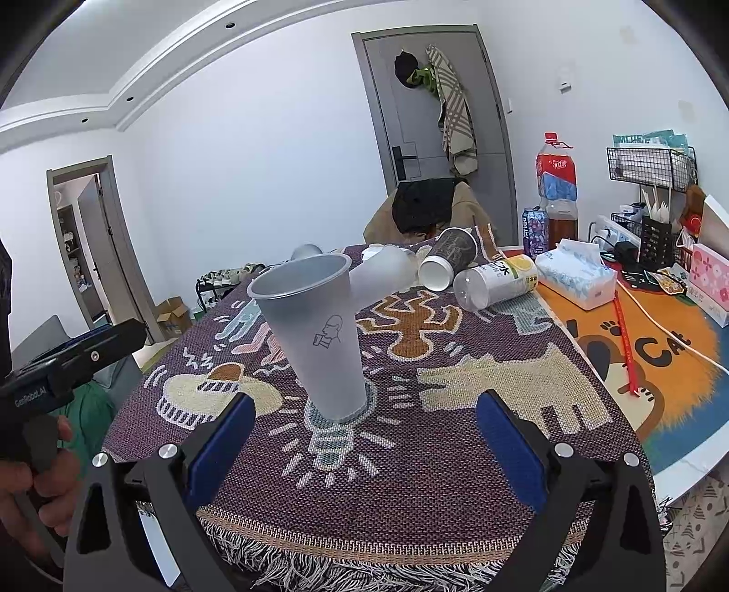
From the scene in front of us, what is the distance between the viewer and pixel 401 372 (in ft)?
1.02

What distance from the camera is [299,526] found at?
16.6cm

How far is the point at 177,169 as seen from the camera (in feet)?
5.73

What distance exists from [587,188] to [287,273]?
3.996 ft

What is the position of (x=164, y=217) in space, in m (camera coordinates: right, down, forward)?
(-1.805, -0.850, 1.954)

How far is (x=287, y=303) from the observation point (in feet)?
0.61

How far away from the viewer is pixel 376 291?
46.6 centimetres

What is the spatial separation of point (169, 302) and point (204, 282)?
2.701 ft

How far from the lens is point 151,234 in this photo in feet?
6.69

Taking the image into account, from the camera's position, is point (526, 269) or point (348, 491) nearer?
point (348, 491)

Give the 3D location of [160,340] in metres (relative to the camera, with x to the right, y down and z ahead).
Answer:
(-2.208, 0.308, 2.432)

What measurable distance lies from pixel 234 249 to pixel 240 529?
2227 mm

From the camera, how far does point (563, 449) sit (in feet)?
0.20

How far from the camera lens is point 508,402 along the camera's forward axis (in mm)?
234

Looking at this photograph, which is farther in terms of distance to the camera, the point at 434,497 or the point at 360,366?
the point at 360,366

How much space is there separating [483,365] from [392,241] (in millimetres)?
975

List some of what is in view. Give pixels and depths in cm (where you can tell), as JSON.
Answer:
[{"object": "tissue pack", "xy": [576, 273], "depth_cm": 34.0}, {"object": "orange mat", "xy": [674, 364]}]

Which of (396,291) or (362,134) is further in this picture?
(362,134)
